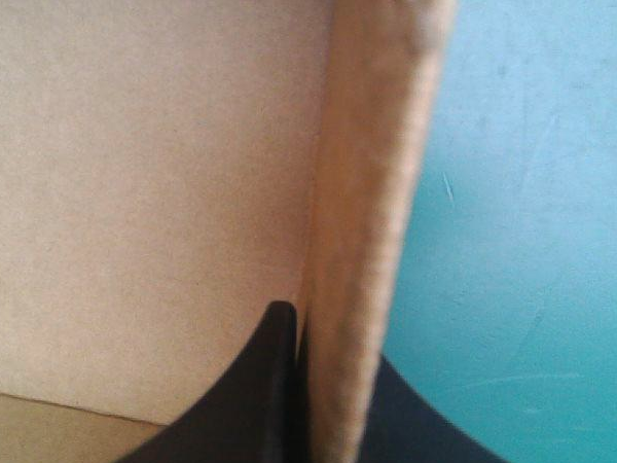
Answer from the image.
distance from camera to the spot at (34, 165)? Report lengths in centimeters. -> Maybe 16.3 cm.
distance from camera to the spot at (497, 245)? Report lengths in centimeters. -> Maybe 16.2 cm.
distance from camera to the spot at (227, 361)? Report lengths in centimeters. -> Maybe 18.1 cm.
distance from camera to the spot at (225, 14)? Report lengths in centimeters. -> Maybe 14.5 cm.
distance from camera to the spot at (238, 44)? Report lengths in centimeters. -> Maybe 14.7 cm.
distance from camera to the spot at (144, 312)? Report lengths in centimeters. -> Maybe 17.8 cm.
